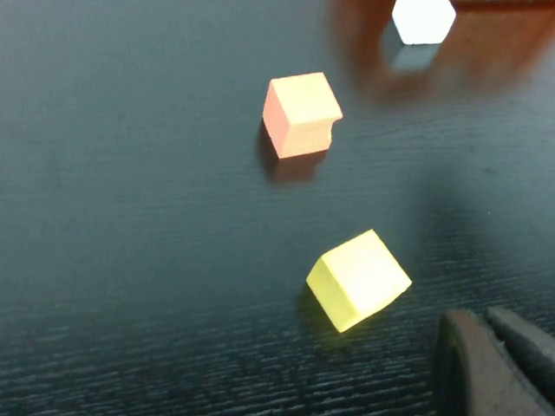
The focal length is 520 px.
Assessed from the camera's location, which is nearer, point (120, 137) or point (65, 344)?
point (65, 344)

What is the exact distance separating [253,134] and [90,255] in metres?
0.132

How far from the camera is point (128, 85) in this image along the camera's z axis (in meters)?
0.358

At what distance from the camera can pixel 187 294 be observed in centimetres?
29.2

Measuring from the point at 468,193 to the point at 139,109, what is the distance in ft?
0.754

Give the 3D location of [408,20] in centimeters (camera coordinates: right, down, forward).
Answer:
(10.6, -15.5, 41.7)

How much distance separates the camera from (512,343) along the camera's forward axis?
0.094 meters

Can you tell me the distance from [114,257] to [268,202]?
0.322ft

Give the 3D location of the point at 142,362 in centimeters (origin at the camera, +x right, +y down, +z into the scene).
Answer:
(-6.7, 7.5, 27.0)

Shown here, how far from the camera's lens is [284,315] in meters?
0.295

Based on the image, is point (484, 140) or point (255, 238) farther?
point (484, 140)

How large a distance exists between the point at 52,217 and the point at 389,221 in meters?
0.205

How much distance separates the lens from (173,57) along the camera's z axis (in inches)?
14.85

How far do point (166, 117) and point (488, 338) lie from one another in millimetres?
291

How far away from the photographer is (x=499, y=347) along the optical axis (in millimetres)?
92

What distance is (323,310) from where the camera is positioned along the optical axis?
300mm

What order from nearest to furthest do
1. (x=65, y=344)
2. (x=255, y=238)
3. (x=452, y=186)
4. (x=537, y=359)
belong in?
(x=537, y=359)
(x=65, y=344)
(x=255, y=238)
(x=452, y=186)

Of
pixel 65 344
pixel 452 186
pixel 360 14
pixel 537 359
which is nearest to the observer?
pixel 537 359

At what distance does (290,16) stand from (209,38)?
0.236 feet

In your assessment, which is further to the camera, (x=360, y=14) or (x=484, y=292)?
(x=360, y=14)

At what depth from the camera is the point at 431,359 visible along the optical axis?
0.974 ft

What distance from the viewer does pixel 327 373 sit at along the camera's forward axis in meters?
0.283

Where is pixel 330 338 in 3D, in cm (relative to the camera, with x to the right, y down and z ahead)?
(3.2, 6.9, 29.3)
